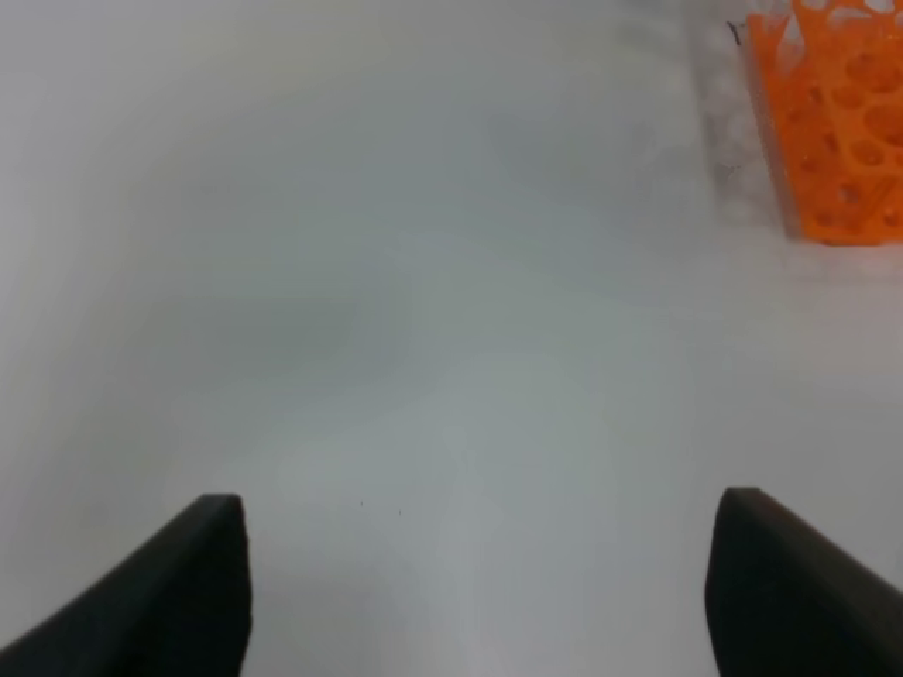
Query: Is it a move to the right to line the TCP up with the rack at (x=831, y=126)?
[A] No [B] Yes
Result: B
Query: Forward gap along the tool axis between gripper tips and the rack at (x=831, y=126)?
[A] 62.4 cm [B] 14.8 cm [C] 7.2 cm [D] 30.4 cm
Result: D
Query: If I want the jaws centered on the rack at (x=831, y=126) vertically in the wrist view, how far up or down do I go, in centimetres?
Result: Up by 1.2 cm.
